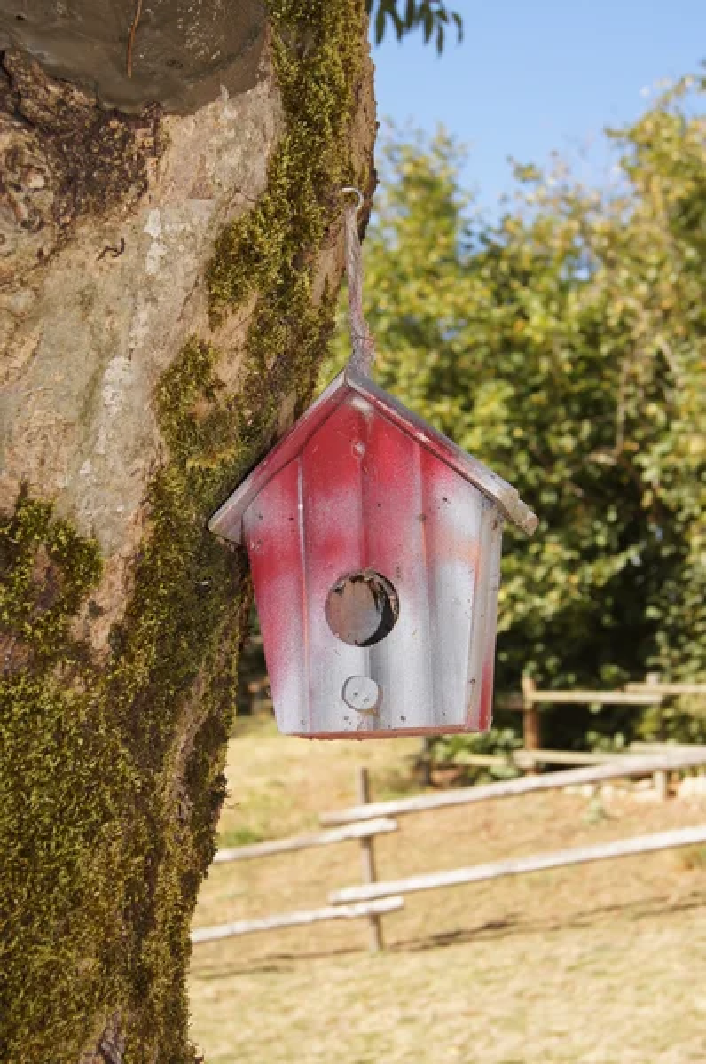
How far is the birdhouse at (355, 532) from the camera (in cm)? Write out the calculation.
Edges: (350, 369), (350, 738)
True span ≈ 20.2 cm
Span in the image = 738 − 369 = 369 px
Focal length ≈ 2080 px
Depth = focal length × true span ÷ span in the image = 2080 × 20.2 ÷ 369 = 113.9 cm
